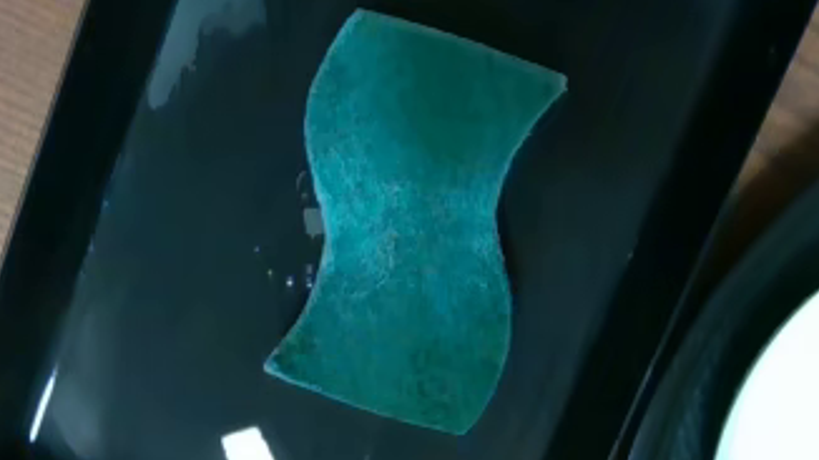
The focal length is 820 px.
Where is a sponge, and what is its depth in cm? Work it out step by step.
Pixel: (425, 104)
Endpoints: (367, 410), (448, 37)
Span in the image = √((448 − 367)² + (410 − 37)²) = 382 px
Actual span ≈ 11.4 cm
Distance = focal length × actual span ÷ span in the image = 820 × 11.4 ÷ 382 = 24.5 cm
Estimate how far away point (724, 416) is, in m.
0.280
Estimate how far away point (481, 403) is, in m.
0.256
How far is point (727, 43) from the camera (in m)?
0.263
